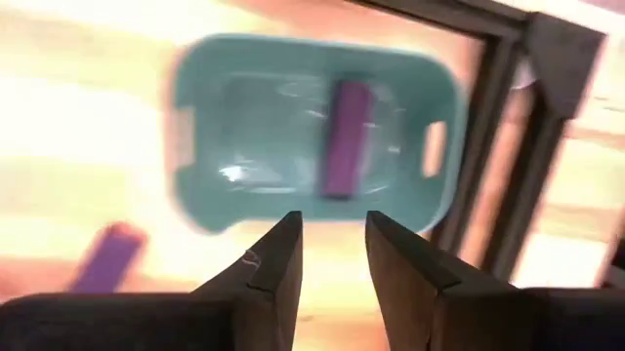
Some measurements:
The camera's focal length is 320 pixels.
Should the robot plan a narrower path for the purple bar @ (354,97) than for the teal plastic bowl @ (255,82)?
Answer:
Yes
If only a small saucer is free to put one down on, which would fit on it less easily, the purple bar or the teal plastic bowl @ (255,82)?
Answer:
The teal plastic bowl
